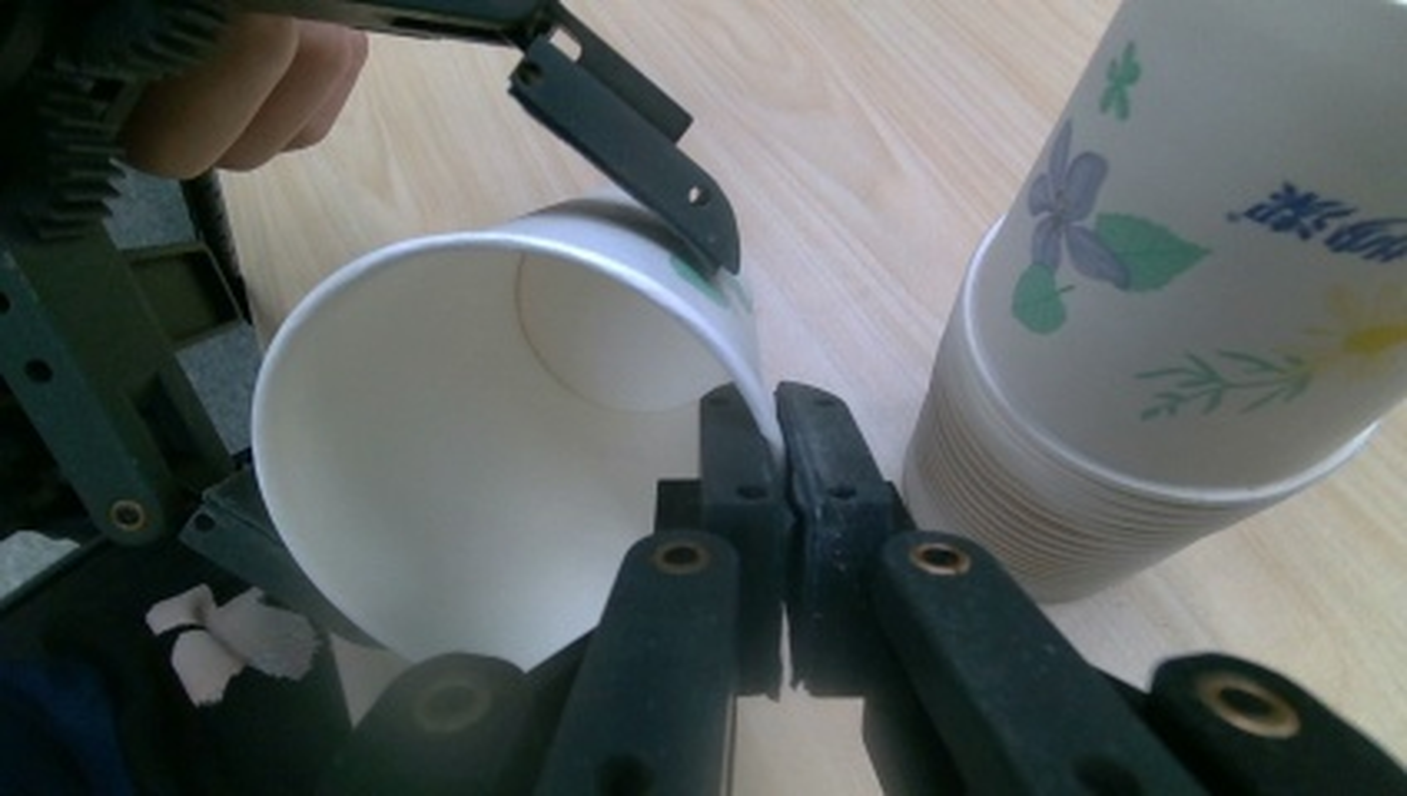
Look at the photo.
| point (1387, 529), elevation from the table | 0 inches |
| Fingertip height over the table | 5 inches |
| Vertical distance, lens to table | 9 inches |
